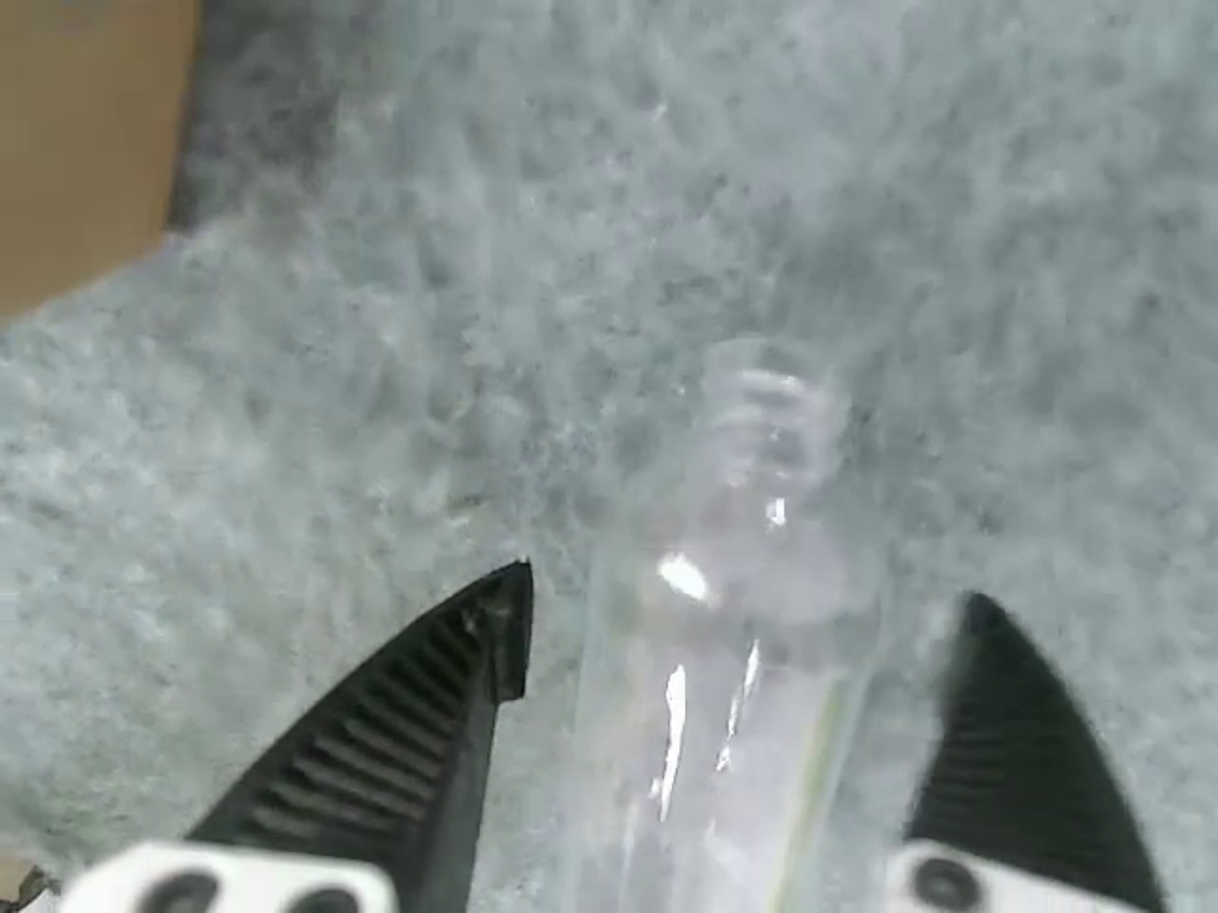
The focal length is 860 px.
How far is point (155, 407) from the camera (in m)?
0.14
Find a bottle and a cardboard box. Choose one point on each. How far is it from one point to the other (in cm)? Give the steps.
Bottle: at (733, 641), depth ≈ 14.2 cm
Cardboard box: at (96, 71), depth ≈ 9.8 cm
Difference across the image ≈ 10.8 cm
Depth difference = 14.2 − 9.8 = 4.4 cm
Total distance = √(difference across the image² + depth difference²) = √(10.8² + 4.4²) = 11.7 cm
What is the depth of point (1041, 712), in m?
0.10
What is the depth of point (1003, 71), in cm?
11.4
